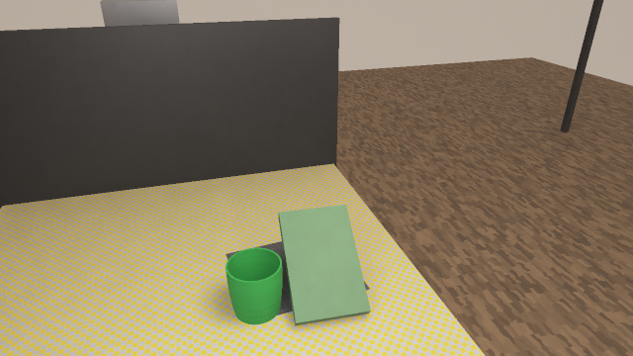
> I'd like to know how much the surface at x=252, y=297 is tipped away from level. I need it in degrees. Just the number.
88
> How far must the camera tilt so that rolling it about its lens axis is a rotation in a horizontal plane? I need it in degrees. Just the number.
63
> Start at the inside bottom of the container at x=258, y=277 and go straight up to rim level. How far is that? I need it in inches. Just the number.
4.6
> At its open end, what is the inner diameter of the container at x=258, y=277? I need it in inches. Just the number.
4.2
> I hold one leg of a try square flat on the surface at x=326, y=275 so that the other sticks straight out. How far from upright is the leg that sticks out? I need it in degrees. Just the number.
35
